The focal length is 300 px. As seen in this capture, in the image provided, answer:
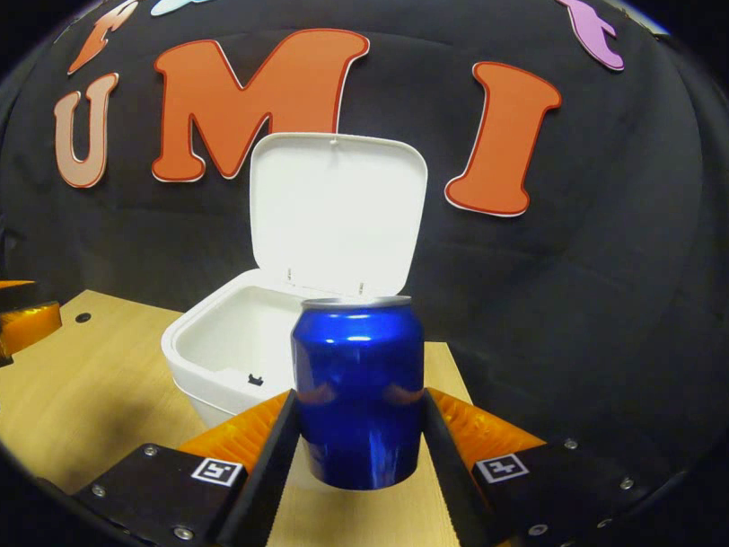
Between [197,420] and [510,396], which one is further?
[510,396]

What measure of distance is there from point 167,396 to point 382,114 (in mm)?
610

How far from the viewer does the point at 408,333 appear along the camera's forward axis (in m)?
0.112

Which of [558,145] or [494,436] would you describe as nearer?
[494,436]

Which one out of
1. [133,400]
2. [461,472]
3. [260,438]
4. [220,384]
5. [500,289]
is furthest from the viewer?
[500,289]

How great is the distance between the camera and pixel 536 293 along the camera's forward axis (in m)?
0.498

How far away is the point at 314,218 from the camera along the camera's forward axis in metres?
0.349

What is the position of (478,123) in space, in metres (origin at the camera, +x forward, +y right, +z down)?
(0.359, 0.176, -0.260)

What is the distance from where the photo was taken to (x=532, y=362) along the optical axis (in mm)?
549

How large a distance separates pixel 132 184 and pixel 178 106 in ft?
0.585

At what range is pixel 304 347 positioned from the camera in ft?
0.357

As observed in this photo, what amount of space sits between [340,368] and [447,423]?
0.055 metres

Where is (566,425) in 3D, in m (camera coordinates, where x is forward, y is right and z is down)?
(0.450, 0.475, 0.401)

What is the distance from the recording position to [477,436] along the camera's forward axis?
0.298ft

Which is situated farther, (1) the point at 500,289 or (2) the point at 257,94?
(1) the point at 500,289

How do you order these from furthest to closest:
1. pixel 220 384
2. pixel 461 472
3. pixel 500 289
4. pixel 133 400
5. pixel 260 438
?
pixel 500 289, pixel 133 400, pixel 220 384, pixel 260 438, pixel 461 472

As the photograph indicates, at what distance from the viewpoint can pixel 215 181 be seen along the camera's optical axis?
0.383 m

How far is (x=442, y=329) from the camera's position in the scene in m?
0.599

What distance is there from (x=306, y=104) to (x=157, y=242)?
1.261 ft

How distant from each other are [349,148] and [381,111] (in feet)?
0.402

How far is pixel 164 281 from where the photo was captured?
1.583 ft

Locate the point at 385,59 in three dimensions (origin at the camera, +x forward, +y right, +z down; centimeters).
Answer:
(30.3, 3.4, -35.0)

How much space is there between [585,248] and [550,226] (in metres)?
0.100
